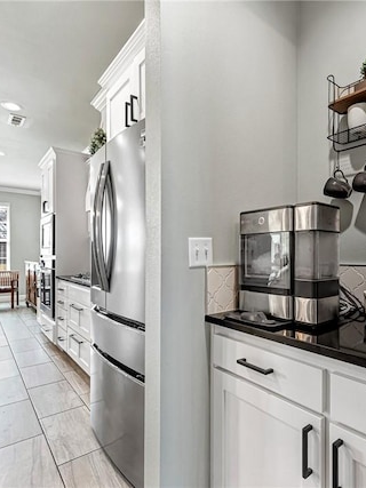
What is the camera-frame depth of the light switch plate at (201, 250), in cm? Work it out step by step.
Opposite edges: (200, 237), (200, 267)
Physical size across the view ~ 12.3 cm
Apparent size = 267 - 237 = 30 px
Focal length ~ 310 px
Depth = focal length * physical size / apparent size = 310 * 12.3 / 30 = 127.1 cm
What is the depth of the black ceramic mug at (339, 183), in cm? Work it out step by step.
Opposite edges: (337, 167), (337, 199)
Physical size across the view ~ 15.2 cm
Apparent size = 199 - 167 = 32 px
Depth = focal length * physical size / apparent size = 310 * 15.2 / 32 = 147.2 cm
